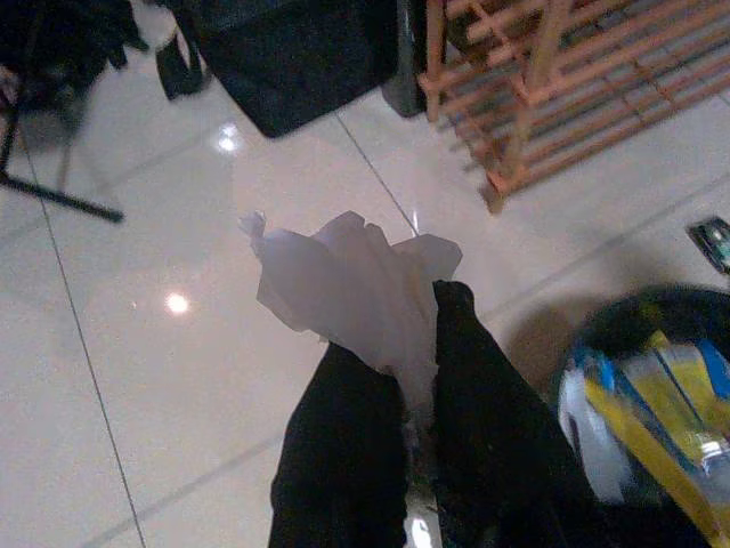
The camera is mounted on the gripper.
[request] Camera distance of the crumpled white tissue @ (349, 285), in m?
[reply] 0.074 meters
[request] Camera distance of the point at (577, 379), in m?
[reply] 0.463 meters
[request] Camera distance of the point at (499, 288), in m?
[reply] 0.719 meters
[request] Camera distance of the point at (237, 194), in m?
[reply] 0.835 meters
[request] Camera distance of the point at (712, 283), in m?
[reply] 0.685 meters
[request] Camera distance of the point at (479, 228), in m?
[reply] 0.757 meters
